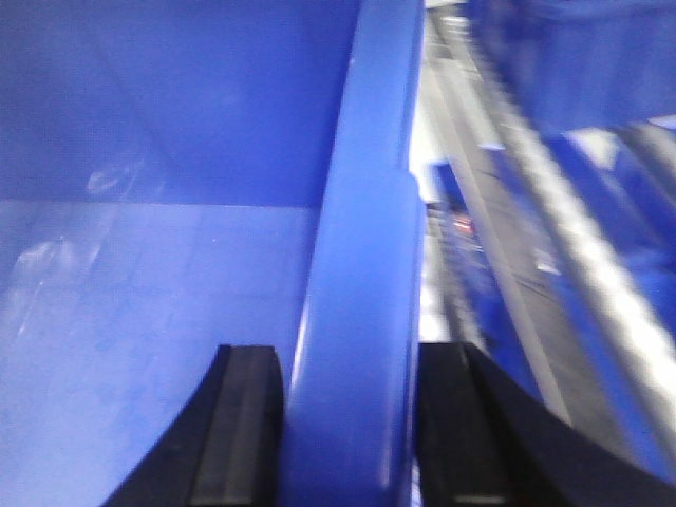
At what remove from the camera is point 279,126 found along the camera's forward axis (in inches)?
10.56

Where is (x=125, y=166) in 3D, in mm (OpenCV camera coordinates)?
(-123, -42, 305)

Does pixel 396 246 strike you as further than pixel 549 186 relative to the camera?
No

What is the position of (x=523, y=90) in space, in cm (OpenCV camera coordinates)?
(22.4, -17.8, 62.7)

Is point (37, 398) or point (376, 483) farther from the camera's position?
point (37, 398)

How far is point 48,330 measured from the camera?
11.62 inches

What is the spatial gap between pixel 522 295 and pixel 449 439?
440 millimetres

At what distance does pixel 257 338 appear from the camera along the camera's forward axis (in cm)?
27.3

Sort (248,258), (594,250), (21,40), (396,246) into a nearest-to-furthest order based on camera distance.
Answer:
(396,246) → (21,40) → (248,258) → (594,250)

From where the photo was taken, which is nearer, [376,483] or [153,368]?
[376,483]

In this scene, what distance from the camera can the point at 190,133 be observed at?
27.8 centimetres

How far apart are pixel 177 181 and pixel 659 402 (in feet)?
1.168

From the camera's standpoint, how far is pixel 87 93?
10.10 inches

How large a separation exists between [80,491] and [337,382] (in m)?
0.196

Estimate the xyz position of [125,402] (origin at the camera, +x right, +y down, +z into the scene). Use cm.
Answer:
(-10.6, 8.3, 26.5)

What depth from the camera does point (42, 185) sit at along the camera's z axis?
325 mm

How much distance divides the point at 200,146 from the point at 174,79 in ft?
0.154

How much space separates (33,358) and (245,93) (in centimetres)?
18.6

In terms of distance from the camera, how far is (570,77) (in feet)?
1.870

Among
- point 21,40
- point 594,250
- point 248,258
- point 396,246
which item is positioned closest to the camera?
point 396,246

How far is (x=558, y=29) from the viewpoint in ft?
1.728

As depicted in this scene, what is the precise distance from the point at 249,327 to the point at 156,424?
0.064m

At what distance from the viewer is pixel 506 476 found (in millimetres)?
78
